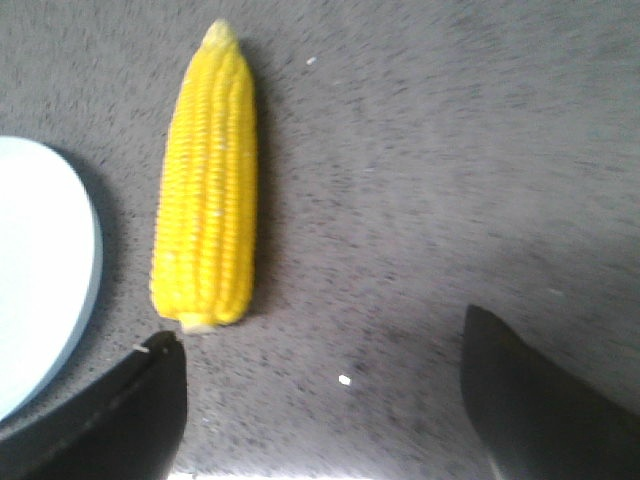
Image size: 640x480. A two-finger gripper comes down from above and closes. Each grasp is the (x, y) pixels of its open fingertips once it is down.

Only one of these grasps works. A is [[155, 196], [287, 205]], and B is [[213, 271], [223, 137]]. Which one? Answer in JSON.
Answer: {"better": "A", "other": "too_narrow"}

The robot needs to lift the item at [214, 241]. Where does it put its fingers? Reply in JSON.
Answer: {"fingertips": [[151, 195], [291, 159]]}

